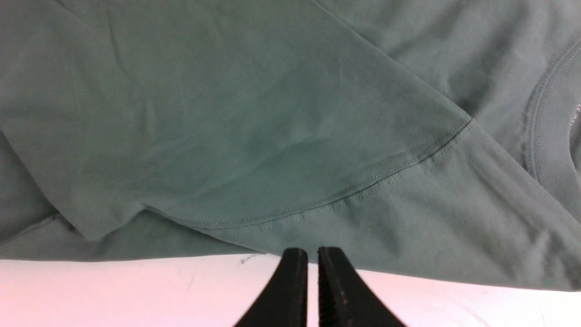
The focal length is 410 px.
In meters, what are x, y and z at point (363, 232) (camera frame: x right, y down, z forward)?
(0.039, 0.037, 0.247)

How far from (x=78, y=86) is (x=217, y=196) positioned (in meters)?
0.112

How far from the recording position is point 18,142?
0.832 feet

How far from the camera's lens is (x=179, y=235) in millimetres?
254

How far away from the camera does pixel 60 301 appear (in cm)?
25.4

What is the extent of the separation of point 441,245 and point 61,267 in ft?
0.760

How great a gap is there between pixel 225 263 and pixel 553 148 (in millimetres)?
215

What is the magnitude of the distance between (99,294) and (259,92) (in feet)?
0.522

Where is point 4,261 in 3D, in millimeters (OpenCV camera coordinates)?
(-183, 56, 255)

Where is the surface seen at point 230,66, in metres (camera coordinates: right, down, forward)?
(-0.043, -0.066, 0.259)

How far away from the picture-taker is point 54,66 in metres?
0.259

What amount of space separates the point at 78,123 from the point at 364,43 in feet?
0.605

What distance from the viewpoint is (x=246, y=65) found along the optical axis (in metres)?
0.259

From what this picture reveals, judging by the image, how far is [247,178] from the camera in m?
0.253

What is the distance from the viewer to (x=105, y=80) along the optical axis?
10.17 inches

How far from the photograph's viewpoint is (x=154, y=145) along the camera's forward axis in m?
0.254

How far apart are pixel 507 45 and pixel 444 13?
0.044 m

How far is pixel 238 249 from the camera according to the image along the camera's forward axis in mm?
254
